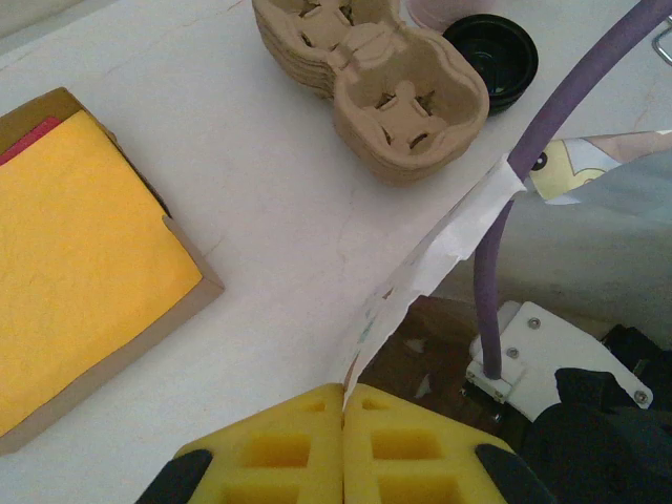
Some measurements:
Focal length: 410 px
- The surface at (525, 392) — depth?
a) 0.35 metres
b) 0.20 metres
- b
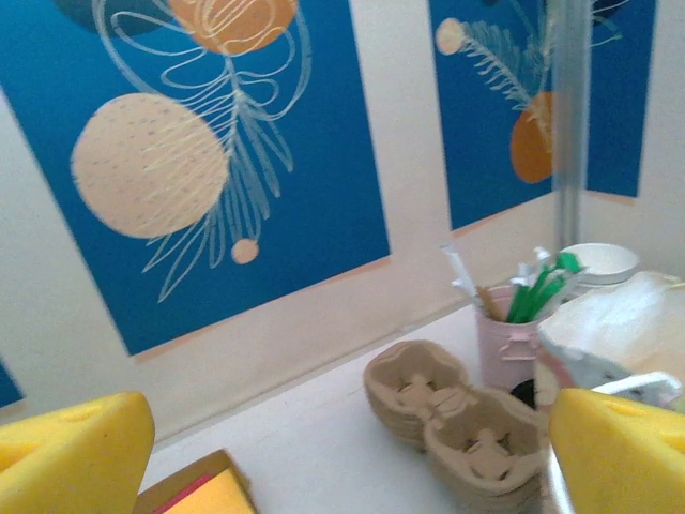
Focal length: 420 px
- The surface at (465, 456) — depth?
a) 0.43 metres
b) 0.75 metres
- a
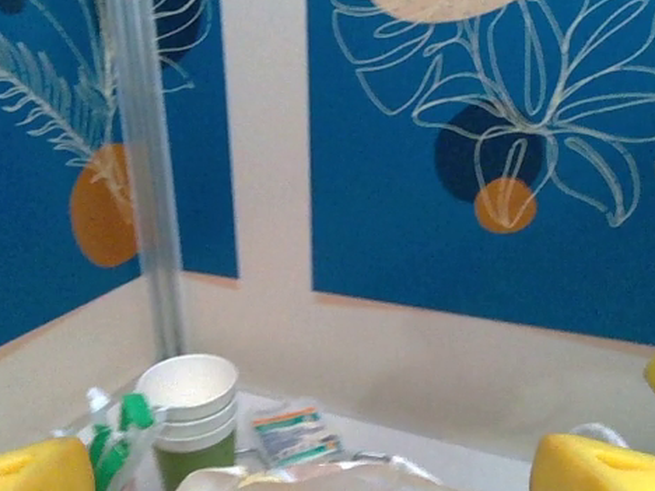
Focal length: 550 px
- The surface at (296, 344) — depth?
a) 0.23 metres
b) 0.75 metres
c) 0.42 metres
- b
